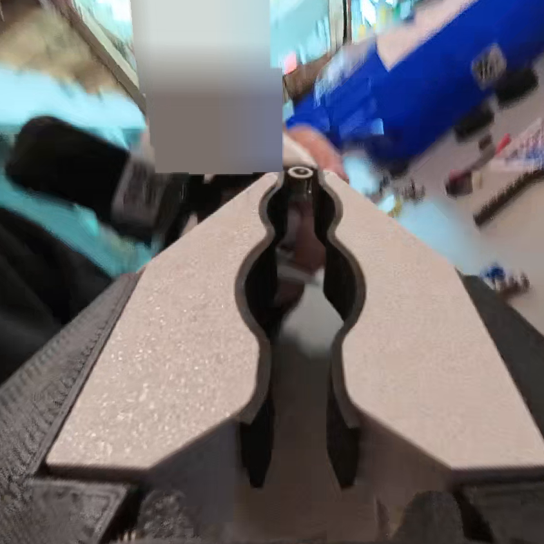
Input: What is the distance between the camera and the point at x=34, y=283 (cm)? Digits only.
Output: 40.2
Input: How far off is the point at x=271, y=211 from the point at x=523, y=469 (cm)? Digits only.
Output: 7.2
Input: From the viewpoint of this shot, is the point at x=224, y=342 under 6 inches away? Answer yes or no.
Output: yes
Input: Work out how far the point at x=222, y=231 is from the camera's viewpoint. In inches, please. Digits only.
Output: 4.2
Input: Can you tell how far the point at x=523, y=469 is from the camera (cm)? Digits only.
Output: 6.5
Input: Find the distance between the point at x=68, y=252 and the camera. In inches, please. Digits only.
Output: 17.8
